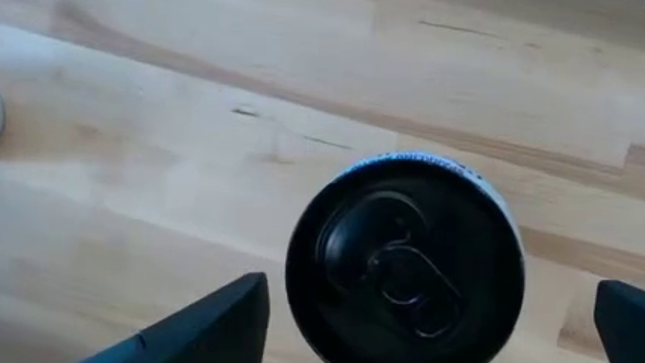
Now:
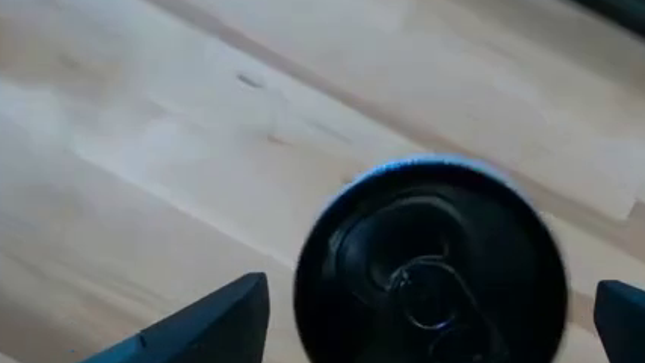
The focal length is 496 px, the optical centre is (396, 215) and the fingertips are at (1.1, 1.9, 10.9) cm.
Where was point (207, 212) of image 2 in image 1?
[231, 238]
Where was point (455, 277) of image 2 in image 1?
[421, 257]
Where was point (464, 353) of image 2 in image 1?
[440, 320]
